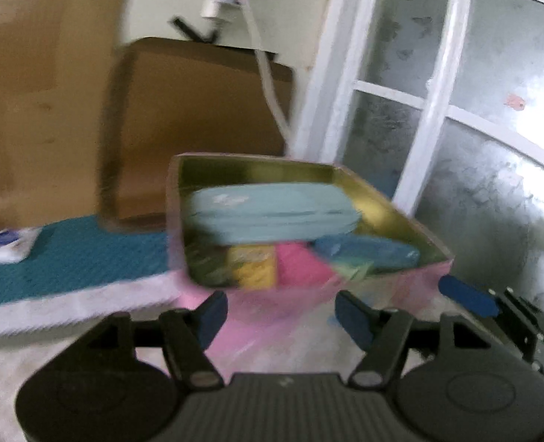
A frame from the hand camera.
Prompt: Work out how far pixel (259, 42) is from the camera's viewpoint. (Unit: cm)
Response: 43.2 cm from the camera.

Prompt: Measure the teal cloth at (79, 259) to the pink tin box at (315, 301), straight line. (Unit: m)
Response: Just about 0.262 m.

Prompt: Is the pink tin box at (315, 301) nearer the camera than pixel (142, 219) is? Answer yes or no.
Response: Yes.

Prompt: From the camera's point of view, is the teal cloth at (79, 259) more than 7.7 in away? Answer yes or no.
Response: Yes.

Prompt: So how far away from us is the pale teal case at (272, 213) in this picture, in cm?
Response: I'd estimate 33.0 cm.

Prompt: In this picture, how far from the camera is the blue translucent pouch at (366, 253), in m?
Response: The camera is 0.283 m from the blue translucent pouch at (366, 253).

